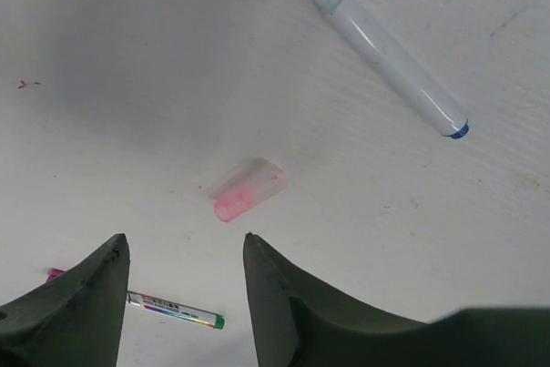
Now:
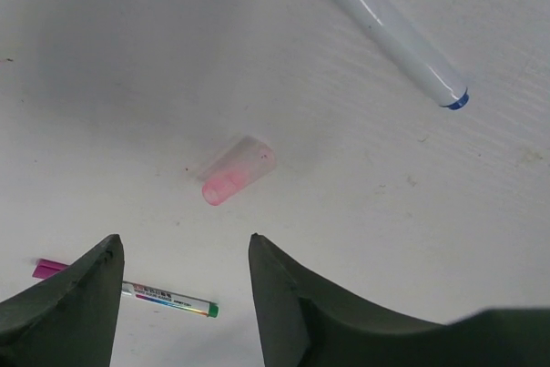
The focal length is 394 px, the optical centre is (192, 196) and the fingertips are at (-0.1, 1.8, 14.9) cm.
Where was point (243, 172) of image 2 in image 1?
[254, 192]
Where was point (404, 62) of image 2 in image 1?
[408, 94]
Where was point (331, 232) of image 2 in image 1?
[338, 249]
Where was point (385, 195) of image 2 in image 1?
[390, 215]
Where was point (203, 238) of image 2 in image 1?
[213, 252]
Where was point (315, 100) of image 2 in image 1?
[324, 126]
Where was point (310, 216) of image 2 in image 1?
[318, 233]
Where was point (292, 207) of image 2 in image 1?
[301, 225]
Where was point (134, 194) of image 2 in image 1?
[146, 209]
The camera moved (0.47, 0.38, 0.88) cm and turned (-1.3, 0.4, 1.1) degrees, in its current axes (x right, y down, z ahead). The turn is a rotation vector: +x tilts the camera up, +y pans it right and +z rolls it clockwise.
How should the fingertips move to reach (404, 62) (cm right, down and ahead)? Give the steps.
In image 1: (408, 94)
Lens distortion: small
Without the rotation = (408, 94) rotated by (1.3, -0.4, -1.1) degrees = (404, 81)
Disparity in y = 81 - 62 = 19 px
Pixels from centre = 81 - 196 = -115 px
Depth = (focal length * move down - pixels from centre * move ahead) / disparity = (394 * 0.38 - (-115) * 0.88) / 19 = (149.72 - (-101.2)) / 19 = 250.92 / 19 = 13.2 cm
Right of the camera = (x - centre x) * depth / focal length = (404 - 192) * 13.2 / 394 = 7.1 cm
Down from the camera = (y - centre y) * depth / focal length = (62 - 196) * 13.2 / 394 = -4.5 cm
Offset = (right, down, depth) - fingertips = (7.1, -4.5, 13.2) - (-0.1, 1.8, 14.9) = (7.2, -6.3, -1.7) cm
Would closing now pinch that exact spot? no
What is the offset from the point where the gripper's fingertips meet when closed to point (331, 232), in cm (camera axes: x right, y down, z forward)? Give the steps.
In image 1: (338, 249)
Lens distortion: small
Without the rotation = (338, 249) rotated by (1.3, -0.4, -1.1) degrees = (335, 237)
Disparity in y = 237 - 232 = 5 px, too small to triangulate
Depth by eye ~ 21.2 cm
Right of the camera = (x - centre x) * depth / focal length = (331 - 192) * 21.2 / 394 = 7.5 cm
Down from the camera = (y - centre y) * depth / focal length = (232 - 196) * 21.2 / 394 = 1.9 cm
Offset = (right, down, depth) - fingertips = (7.5, 1.9, 21.2) - (-0.1, 1.8, 14.9) = (7.6, 0.1, 6.3) cm
Would closing now pinch that exact spot? no
